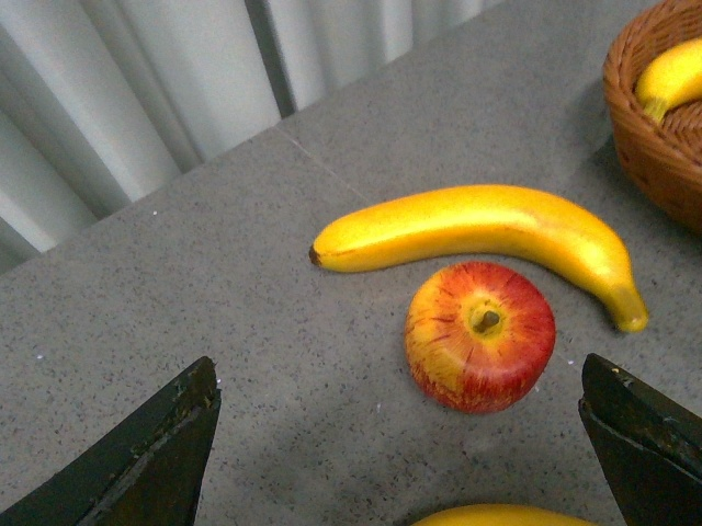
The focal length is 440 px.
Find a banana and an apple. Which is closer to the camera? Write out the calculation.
Banana: at (534, 225), depth ≈ 25.4 cm
Apple: at (478, 326), depth ≈ 19.6 cm
Depths: 19.6 < 25.4
Closer to the camera: apple
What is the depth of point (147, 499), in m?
0.07
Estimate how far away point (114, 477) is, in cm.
6.3
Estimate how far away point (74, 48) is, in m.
0.29
